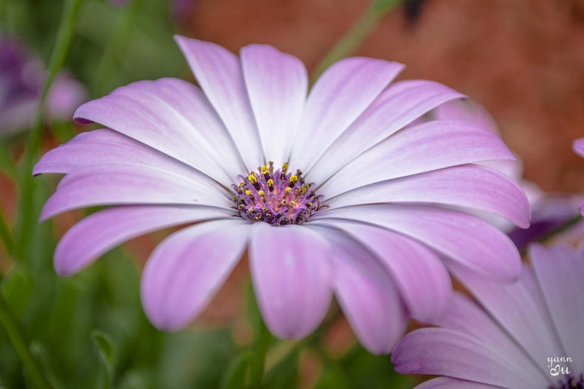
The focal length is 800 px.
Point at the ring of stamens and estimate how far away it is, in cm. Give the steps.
Pixel: (275, 197)
Opposite edges: (235, 191), (319, 201)
Size in the image = √((319 - 235)² + (201 - 191)²) = 85 px
True size ≈ 1.3 cm
Distance from the camera = focal length × true size / size in the image = 800 × 1.3 / 85 = 12.2 cm
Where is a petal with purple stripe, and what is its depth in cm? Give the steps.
Pixel: (443, 235)
Opposite edges: (319, 213), (520, 259)
Size in the image = √((520 - 319)² + (259 - 213)²) = 206 px
True size ≈ 2.4 cm
Distance from the camera = focal length × true size / size in the image = 800 × 2.4 / 206 = 9.3 cm
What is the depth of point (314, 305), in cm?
8.3
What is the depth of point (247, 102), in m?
0.120
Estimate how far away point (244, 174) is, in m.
0.126
